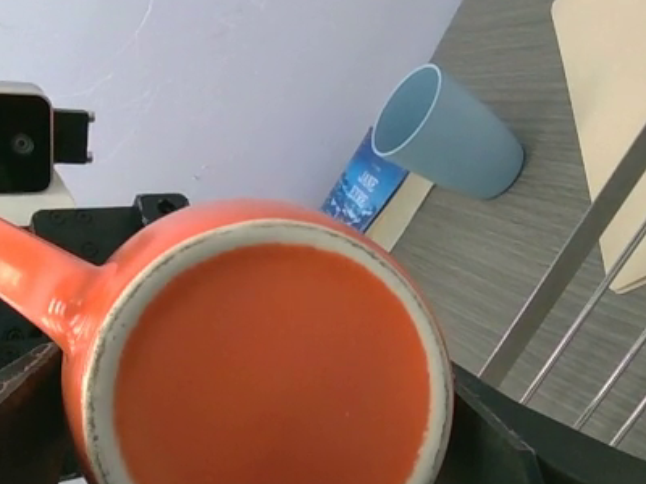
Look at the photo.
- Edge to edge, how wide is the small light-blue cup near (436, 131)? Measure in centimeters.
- 6.6 cm
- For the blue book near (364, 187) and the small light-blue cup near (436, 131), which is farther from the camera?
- the blue book
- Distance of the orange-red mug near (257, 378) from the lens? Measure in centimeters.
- 9.5 cm
